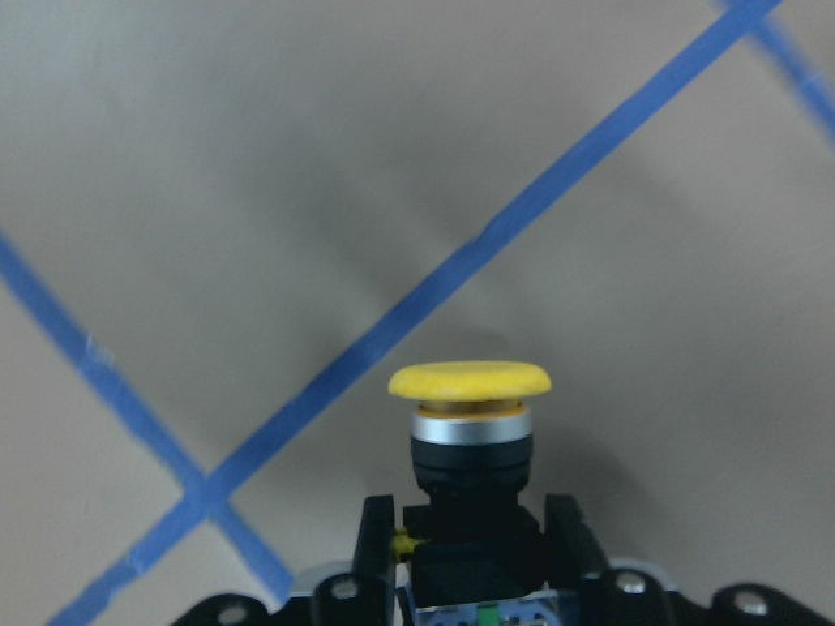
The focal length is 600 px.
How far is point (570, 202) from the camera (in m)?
0.21
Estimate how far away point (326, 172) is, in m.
0.21
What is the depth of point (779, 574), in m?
0.21
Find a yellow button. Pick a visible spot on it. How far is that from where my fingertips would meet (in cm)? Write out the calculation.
Where the fingertips would meet: at (468, 532), depth ≈ 16.0 cm
Yellow button: at (453, 381), depth ≈ 14.8 cm
Ahead = object depth - fingertip depth = 14.8 - 16.0 = -1.2 cm
Right of the fingertips ≈ -0.5 cm
Down from the fingertips ≈ -4.1 cm
Total distance = √(ahead² + right² + down²) = √((-1.2)² + (-0.5)² + (-4.1)²) = 4.3 cm
